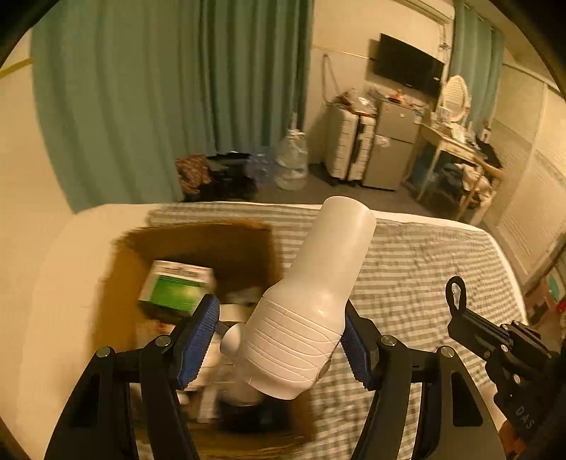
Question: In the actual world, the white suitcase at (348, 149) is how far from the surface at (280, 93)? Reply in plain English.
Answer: They're about 79.3 centimetres apart.

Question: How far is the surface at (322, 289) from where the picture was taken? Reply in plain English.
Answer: The depth is 9.3 centimetres.

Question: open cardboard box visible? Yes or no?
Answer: yes

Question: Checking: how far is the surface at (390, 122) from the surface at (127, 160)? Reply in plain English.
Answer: About 173.0 centimetres apart.

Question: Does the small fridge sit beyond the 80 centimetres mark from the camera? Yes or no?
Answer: yes

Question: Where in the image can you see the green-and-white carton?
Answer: (173, 287)

